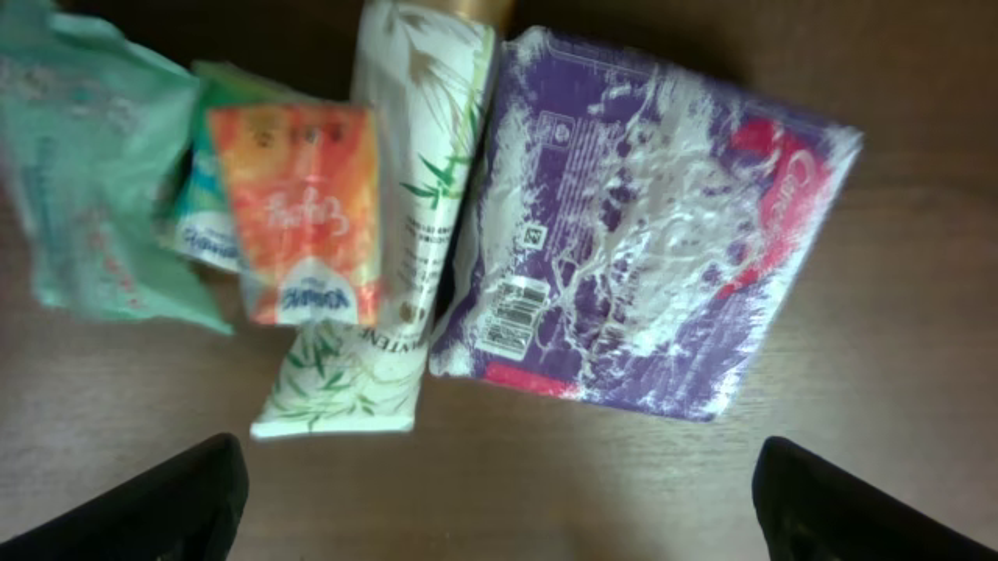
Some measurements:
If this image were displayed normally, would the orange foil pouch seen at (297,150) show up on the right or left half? left
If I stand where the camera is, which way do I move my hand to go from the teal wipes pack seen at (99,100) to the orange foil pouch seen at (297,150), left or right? right
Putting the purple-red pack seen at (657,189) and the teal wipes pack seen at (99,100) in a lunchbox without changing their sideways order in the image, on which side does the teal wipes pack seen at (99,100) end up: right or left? left
